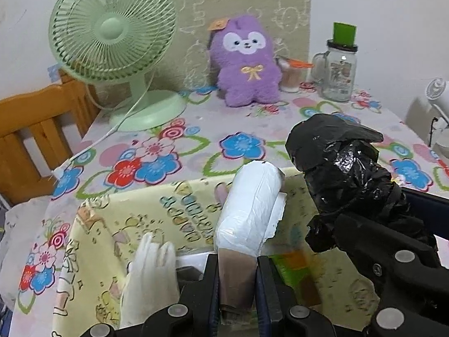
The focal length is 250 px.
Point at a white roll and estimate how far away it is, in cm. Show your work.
Location: (244, 220)
Opposite edges: (225, 200), (271, 214)
Apparent size = √((271 - 225)² + (214 - 200)²) = 48 px
Actual size ≈ 2.6 cm
Depth = focal length × actual size / apparent size = 250 × 2.6 / 48 = 13.5 cm
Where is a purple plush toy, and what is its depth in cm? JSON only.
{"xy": [242, 49], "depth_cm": 46.1}
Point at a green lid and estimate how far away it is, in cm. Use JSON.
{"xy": [342, 32], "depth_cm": 42.5}
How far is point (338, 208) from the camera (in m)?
0.111
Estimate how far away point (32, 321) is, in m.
0.191
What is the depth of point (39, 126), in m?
0.535
